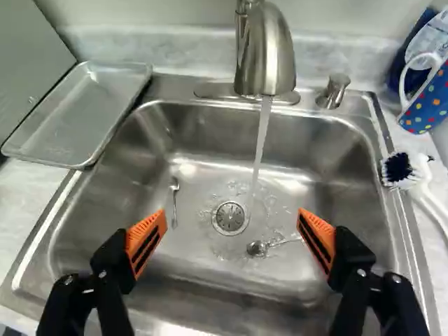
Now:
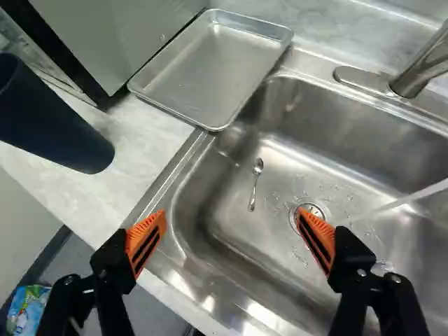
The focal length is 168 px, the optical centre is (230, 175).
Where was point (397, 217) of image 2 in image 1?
[300, 189]
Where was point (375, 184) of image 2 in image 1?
[273, 167]
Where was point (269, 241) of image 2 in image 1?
[198, 250]
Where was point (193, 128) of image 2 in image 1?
[68, 170]
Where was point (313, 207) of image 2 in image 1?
[233, 205]
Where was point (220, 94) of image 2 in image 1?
[93, 132]
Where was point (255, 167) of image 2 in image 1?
[171, 186]
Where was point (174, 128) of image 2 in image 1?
[51, 175]
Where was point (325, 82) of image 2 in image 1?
[186, 99]
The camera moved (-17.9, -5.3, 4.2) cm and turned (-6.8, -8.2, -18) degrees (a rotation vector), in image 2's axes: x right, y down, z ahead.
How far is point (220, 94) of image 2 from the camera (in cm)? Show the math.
Match in image 1: (93, 132)
Lens distortion: small
Corrected for the turn = (93, 132) rotated by (6.8, 8.2, 18) degrees = (145, 80)
Disparity in x = 145 - 220 = -75 px
Pixels from centre = 145 - 230 = -85 px
Depth = (focal length * move right - pixels from centre * move ahead) / disparity = (168 * (-17.9) - (-85) * 4.2) / (-75) = (-3007.2 - (-357)) / (-75) = -2650.2 / (-75) = 35.3 cm
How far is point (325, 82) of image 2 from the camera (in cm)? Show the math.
Match in image 1: (186, 99)
Lens distortion: small
Corrected for the turn = (186, 99) rotated by (6.8, 8.2, 18) degrees = (238, 68)
Disparity in x = 238 - 325 = -87 px
Pixels from centre = 238 - 230 = 8 px
Depth = (focal length * move right - pixels from centre * move ahead) / disparity = (168 * (-17.9) - 8 * 4.2) / (-87) = (-3007.2 - 33.6) / (-87) = -3040.8 / (-87) = 35.0 cm
